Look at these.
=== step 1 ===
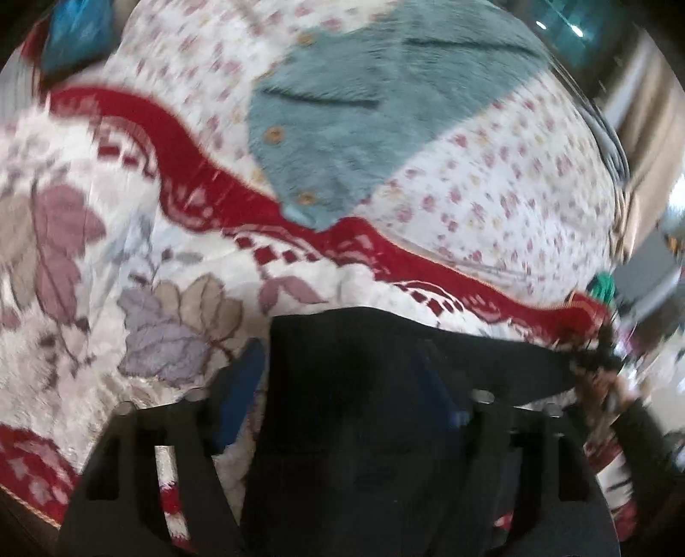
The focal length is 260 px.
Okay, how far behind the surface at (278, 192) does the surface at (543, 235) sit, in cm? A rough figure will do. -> 12
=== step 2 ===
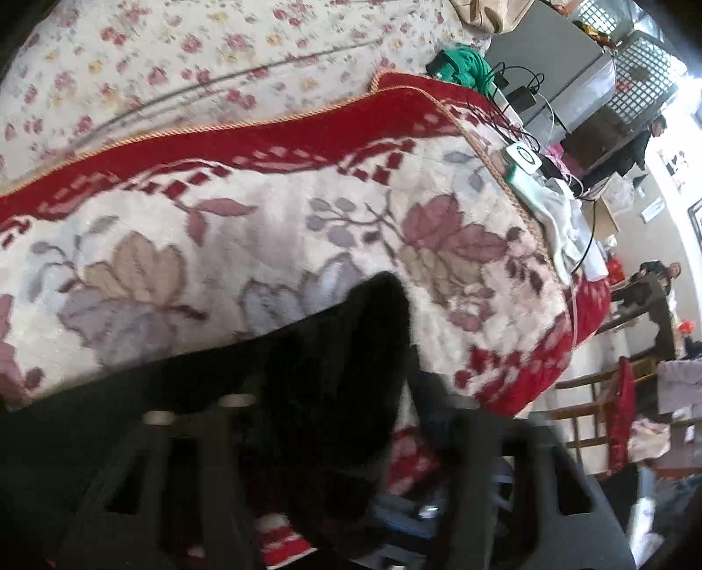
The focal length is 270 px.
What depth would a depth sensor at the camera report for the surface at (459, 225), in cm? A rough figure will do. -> 30
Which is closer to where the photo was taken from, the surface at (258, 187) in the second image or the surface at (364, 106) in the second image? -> surface at (258, 187) in the second image
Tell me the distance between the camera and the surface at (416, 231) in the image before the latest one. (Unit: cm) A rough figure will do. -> 45
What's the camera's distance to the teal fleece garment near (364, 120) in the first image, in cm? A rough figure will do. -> 35
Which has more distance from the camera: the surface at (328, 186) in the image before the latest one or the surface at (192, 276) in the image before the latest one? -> surface at (328, 186) in the image before the latest one
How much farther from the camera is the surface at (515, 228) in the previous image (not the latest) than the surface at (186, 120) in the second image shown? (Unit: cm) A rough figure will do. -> 21
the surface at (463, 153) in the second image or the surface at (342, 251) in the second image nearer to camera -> surface at (342, 251) in the second image
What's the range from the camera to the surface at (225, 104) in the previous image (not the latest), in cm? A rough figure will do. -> 32
